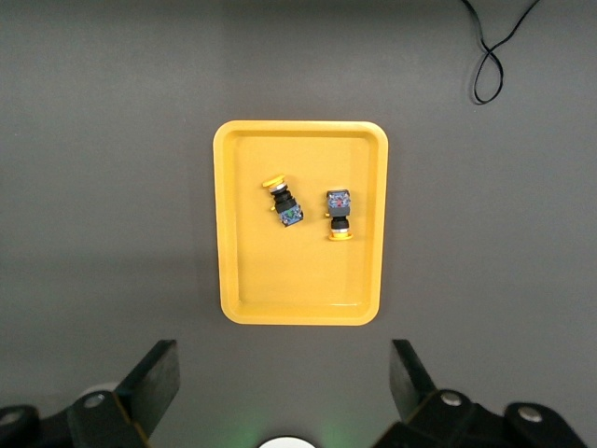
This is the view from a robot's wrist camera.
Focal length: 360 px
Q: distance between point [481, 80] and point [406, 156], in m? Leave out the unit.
0.16

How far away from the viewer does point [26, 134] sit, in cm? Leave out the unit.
58

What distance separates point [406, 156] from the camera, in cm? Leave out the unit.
58

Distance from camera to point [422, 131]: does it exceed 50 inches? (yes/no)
No.

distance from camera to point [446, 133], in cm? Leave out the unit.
57

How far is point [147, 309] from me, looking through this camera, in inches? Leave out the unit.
25

